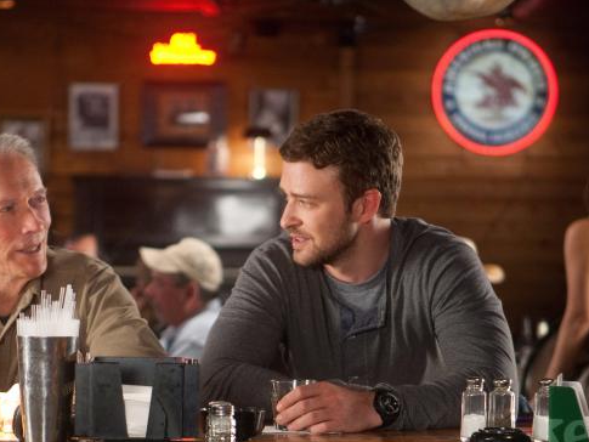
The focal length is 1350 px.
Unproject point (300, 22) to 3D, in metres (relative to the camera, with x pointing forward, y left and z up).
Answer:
(10.14, -0.04, 1.48)

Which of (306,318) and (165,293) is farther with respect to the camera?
(165,293)

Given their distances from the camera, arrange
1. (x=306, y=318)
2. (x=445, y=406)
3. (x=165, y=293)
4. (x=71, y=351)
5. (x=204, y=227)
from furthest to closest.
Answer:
1. (x=204, y=227)
2. (x=165, y=293)
3. (x=306, y=318)
4. (x=445, y=406)
5. (x=71, y=351)

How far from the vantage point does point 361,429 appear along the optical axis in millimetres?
2710

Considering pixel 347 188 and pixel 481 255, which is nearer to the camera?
pixel 347 188

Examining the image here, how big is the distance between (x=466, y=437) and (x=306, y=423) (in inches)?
13.6

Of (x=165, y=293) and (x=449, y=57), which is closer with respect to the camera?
(x=165, y=293)

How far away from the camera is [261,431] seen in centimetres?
261

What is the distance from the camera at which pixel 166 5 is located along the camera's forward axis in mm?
10153

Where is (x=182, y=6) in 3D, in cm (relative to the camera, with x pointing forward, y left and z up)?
(1021, 84, 162)

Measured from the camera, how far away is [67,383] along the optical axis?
2.32 metres

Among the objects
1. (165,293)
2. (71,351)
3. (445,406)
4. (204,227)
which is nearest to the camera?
(71,351)

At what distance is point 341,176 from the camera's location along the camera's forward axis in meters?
3.39

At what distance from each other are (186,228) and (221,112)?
3.96ft

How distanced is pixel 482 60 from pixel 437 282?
21.8ft

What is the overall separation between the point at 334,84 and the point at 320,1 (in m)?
1.61

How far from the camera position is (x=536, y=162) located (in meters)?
10.1

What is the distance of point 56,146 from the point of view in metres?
10.1

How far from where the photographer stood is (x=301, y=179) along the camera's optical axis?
3412mm

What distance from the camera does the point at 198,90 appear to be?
10.1 meters

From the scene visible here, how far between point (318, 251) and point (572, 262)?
2506mm

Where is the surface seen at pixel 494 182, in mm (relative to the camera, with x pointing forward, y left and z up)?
(10119, -1496, 284)

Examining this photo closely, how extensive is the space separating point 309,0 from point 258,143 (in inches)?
77.4
